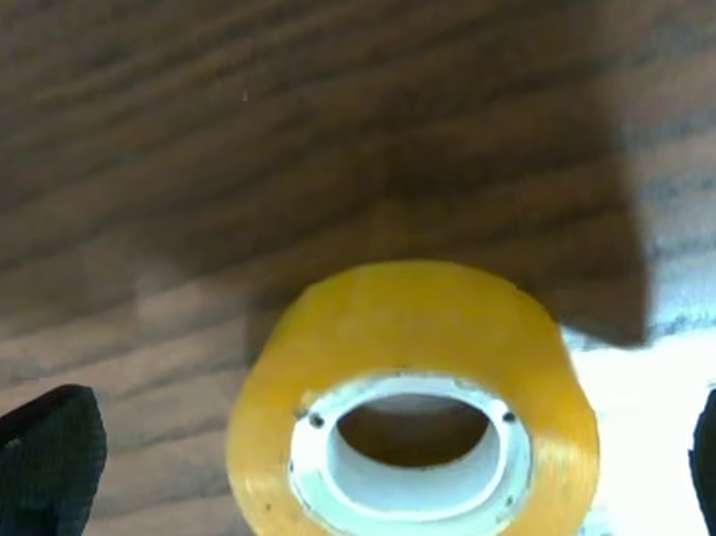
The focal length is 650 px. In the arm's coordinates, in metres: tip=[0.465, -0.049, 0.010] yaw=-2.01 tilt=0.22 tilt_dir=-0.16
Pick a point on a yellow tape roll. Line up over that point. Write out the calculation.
Yellow tape roll: at (412, 432)
Spot straight below the gripper: (387, 421)
Gap right in the image ≈ 0.003 m
Gap up in the image ≈ -0.013 m
Image right, in the arm's axes = (cos(yaw), sin(yaw)) = (cos(-2.01), sin(-2.01)) = (-0.425, -0.905)
Image up, in the arm's axes = (-sin(yaw), cos(yaw)) = (0.905, -0.425)
Move = gap right · image right + gap up · image up = 0.003 · (-0.425, -0.905) + (-0.013) · (0.905, -0.425) = (-0.013, 0.003) m
New position = tip + move = (0.465, -0.049) + (-0.013, 0.003) = (0.452, -0.046) m
Distance to move = √((-0.013)² + 0.003²) = 0.013 m
Lined up before the move (within 0.02 m)? 0.013 < 0.02, so yes
